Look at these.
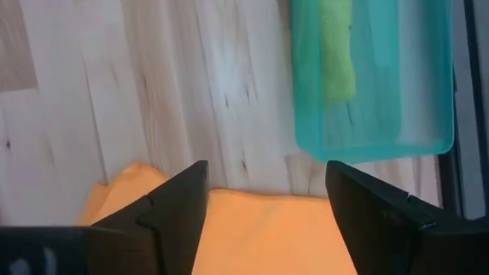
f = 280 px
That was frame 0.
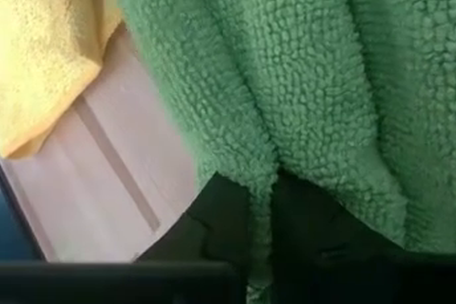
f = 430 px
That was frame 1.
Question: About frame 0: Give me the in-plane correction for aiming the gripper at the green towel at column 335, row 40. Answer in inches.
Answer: right 3.5 in, up 1.4 in

